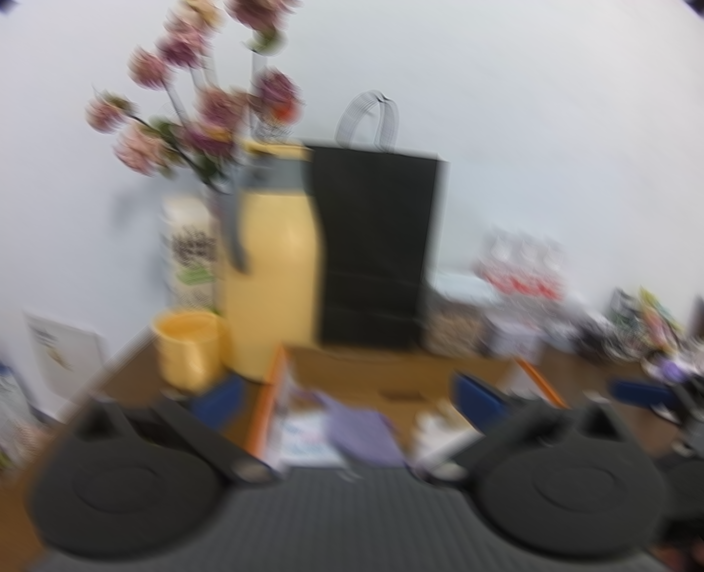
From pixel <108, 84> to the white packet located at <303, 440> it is 89 centimeters.
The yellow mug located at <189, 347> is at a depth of 36 centimeters.
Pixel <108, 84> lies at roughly 52 centimeters from the camera.
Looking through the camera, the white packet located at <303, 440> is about 27 centimeters away.
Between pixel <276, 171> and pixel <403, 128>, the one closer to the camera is pixel <276, 171>.
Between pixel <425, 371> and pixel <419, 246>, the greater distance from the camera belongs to pixel <419, 246>.
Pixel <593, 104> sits 49 centimeters from the camera.
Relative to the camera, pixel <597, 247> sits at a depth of 61 centimeters.
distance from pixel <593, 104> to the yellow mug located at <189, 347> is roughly 90 centimeters
